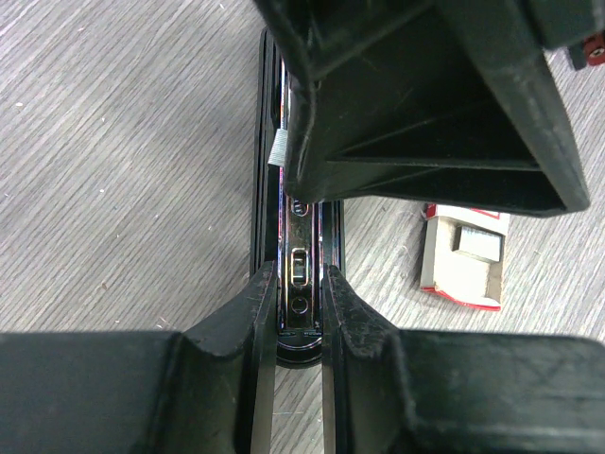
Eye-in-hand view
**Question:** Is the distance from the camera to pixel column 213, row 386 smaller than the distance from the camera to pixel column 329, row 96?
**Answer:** Yes

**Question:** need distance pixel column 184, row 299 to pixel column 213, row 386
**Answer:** About 11.8 cm apart.

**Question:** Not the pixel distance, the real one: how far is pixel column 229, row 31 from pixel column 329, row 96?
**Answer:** approx 14.0 cm

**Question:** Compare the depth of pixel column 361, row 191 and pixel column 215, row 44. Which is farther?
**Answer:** Pixel column 215, row 44 is deeper.

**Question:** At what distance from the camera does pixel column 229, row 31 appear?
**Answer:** Roughly 18.0 cm.

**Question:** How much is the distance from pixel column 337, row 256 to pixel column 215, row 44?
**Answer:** About 11.9 cm apart.

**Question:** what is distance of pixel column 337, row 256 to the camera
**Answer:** About 14.8 cm.

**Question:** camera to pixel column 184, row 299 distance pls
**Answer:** About 15.7 cm from the camera.

